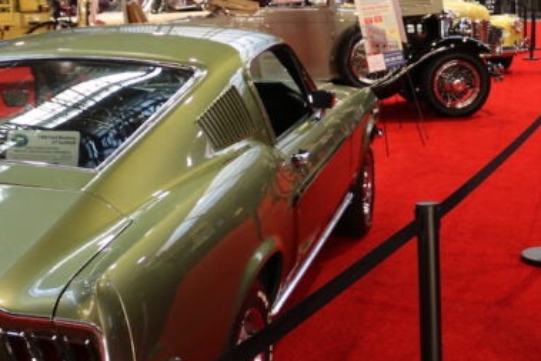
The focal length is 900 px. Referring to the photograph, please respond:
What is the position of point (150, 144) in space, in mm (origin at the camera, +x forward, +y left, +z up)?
(3076, 412, 122)

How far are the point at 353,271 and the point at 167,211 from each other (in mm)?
676

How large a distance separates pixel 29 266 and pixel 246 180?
1070 mm

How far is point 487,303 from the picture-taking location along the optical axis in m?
4.90

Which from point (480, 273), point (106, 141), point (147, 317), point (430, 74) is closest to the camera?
point (147, 317)

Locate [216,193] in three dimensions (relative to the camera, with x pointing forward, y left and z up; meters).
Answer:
(3.06, 0.18, -0.04)

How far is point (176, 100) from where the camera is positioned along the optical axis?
3.31 meters

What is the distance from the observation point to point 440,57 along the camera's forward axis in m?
10.7

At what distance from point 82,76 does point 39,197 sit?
974 millimetres

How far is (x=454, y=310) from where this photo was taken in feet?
15.8

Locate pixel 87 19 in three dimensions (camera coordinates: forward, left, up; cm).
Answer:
(1958, 405, 358)

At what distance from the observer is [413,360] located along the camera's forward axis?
4158 millimetres

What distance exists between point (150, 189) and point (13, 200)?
45 cm

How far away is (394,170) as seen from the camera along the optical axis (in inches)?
322

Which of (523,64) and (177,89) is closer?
(177,89)

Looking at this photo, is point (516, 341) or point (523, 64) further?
point (523, 64)

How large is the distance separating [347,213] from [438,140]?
4079 mm

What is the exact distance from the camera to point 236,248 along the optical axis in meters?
3.02

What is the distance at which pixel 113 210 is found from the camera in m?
2.75

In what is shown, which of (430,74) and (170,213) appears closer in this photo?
(170,213)

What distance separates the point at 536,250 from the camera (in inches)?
223

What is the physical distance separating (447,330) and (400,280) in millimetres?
726

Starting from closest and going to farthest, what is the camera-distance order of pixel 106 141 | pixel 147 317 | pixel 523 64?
pixel 147 317, pixel 106 141, pixel 523 64
